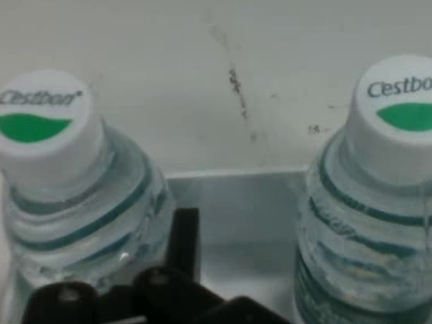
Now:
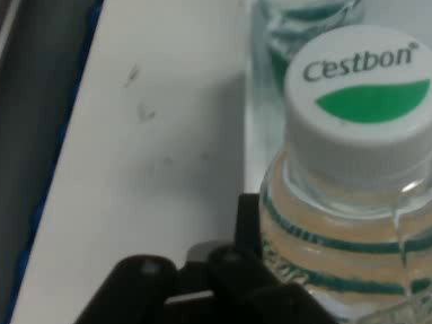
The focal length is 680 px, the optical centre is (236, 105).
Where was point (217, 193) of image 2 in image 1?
out of view
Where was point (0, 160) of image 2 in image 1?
out of view
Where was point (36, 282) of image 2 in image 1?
out of view
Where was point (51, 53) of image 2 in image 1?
out of view
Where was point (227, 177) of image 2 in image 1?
out of view
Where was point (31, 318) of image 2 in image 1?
out of view
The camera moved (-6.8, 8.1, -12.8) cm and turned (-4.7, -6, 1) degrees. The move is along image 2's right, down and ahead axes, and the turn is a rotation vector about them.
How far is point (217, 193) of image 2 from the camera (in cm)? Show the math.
Match in image 1: out of view, so can't triangulate
Depth by eye ≈ 46.3 cm
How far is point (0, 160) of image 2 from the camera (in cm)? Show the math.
Match in image 1: out of view, so can't triangulate
Depth by eye ≈ 64.1 cm
